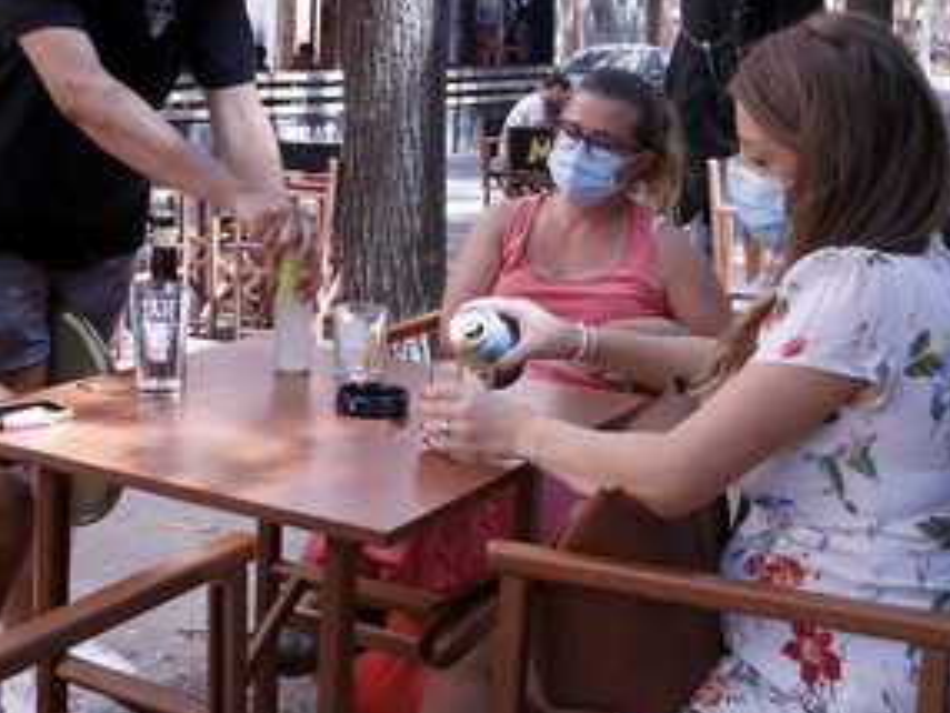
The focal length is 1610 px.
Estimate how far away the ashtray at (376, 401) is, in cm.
292.4
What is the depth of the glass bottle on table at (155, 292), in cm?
299.6
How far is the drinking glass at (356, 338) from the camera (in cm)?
314.3
